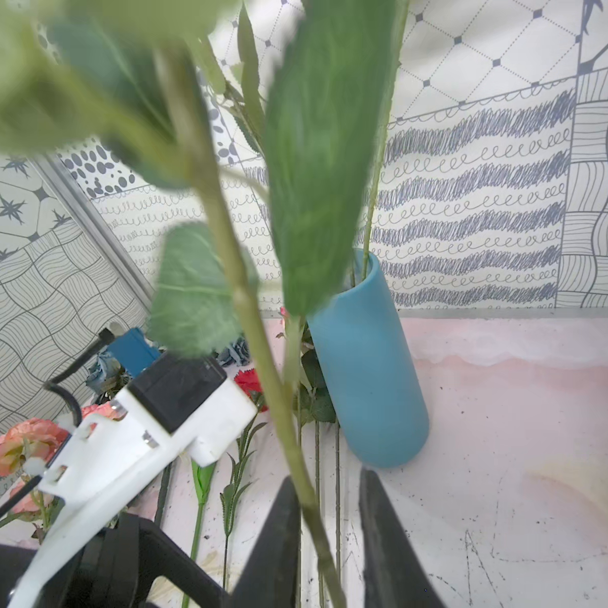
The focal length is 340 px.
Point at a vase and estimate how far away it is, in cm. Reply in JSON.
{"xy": [354, 330], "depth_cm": 27.2}
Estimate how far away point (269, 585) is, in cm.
6.0
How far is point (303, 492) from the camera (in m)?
0.091
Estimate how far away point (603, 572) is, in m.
0.262
